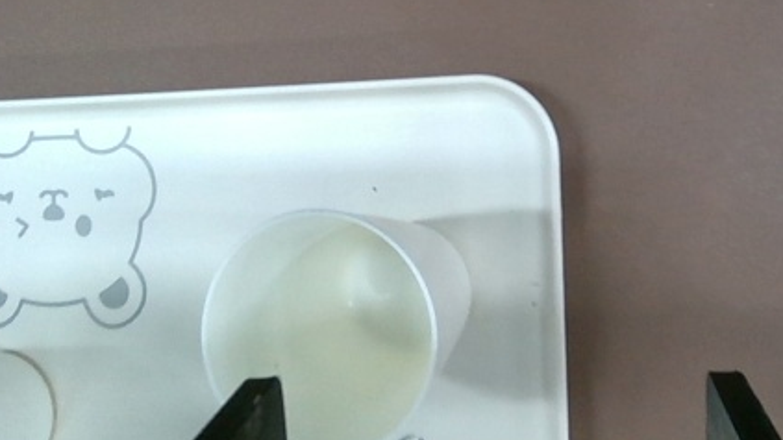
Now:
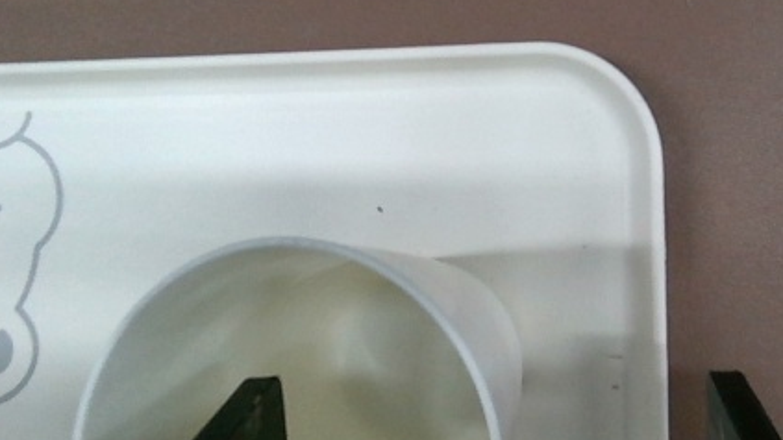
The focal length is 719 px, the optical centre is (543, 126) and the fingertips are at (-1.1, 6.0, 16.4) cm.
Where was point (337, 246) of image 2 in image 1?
[347, 215]
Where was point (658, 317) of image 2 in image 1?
[557, 257]
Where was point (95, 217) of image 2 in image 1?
[180, 198]
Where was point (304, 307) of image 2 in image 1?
[326, 255]
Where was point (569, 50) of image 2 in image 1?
[496, 80]
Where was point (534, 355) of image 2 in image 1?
[479, 282]
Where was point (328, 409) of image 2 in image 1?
[344, 322]
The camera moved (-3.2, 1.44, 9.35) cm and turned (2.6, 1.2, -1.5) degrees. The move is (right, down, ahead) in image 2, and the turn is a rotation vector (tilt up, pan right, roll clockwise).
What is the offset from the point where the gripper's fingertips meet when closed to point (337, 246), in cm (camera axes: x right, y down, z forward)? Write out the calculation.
Match in image 1: (347, 215)
Lens distortion: small, but the point shifts too little to triangulate reliably
Depth ≈ 17.9 cm
Right of the camera = (x - centre x) · depth / focal length = (337 - 543) · 17.9 / 719 = -5.1 cm
Down from the camera = (y - centre y) · depth / focal length = (246 - 126) · 17.9 / 719 = 3.0 cm
From the fingertips = (right, down, depth) - fingertips = (-5.1, 3.0, 17.9) - (-1.1, 6.0, 16.4) = (-4.0, -3.0, 1.5) cm
Would the fingertips close on that exact spot? no
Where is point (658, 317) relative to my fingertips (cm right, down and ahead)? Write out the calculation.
Match in image 1: (557, 257)
Lens distortion: small
Corrected for the turn = (557, 257) rotated by (-2.6, -1.2, 1.5) degrees = (538, 291)
Shift in x = 538 - 658 = -120 px
Pixels from centre = 538 - 543 = -5 px
Depth = (focal length · move right - pixels from centre · move ahead) / shift = (719 · (-3.2) - (-5) · 9.35) / (-120) = (-2300.8 - (-46.75)) / (-120) = -2254.05 / (-120) = 18.8 cm
Right of the camera = (x - centre x) · depth / focal length = (658 - 543) · 18.8 / 719 = 3.0 cm
Down from the camera = (y - centre y) · depth / focal length = (317 - 126) · 18.8 / 719 = 5.0 cm
From the fingertips = (right, down, depth) - fingertips = (3.0, 5.0, 18.8) - (-1.1, 6.0, 16.4) = (4.1, -1.0, 2.4) cm
Would the fingertips close on that exact spot? no
